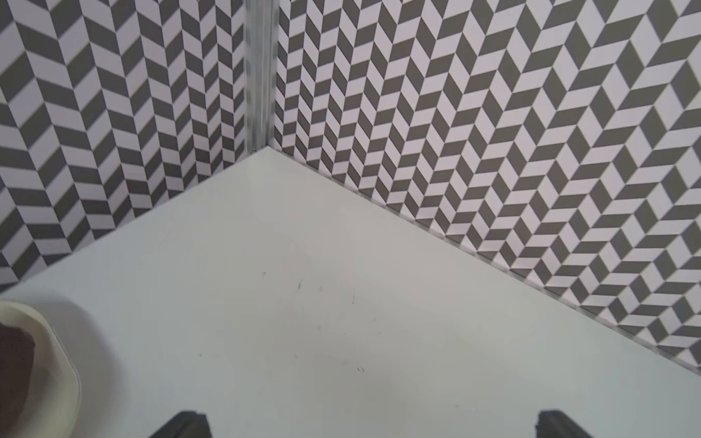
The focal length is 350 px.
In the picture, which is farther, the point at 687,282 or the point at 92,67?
the point at 687,282

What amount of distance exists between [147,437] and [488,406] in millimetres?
296

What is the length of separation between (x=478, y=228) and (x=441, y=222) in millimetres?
52

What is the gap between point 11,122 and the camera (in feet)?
1.003

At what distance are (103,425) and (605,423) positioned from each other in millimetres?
456

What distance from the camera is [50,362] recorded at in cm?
26.8

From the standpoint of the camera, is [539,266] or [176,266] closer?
[176,266]

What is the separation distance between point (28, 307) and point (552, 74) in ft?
1.767

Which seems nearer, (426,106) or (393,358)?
(393,358)

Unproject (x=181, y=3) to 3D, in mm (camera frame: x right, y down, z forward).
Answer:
(-200, -240, 397)

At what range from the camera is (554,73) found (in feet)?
1.245

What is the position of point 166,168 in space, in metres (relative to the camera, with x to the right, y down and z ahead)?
(-0.264, -0.068, 0.486)

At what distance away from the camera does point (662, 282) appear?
43.3cm

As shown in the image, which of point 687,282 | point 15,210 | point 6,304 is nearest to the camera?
point 6,304

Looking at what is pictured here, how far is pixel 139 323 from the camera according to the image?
0.326 meters

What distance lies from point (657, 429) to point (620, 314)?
0.143 meters

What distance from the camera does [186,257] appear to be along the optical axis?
39.1 cm

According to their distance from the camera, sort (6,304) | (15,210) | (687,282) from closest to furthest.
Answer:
(6,304) → (15,210) → (687,282)

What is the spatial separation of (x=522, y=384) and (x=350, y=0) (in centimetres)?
45.9

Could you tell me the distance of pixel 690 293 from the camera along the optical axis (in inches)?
16.67

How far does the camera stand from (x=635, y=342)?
0.445 metres

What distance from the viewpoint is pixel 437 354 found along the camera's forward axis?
14.39 inches

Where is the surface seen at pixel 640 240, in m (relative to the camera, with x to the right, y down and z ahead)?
(0.340, 0.022, 0.421)
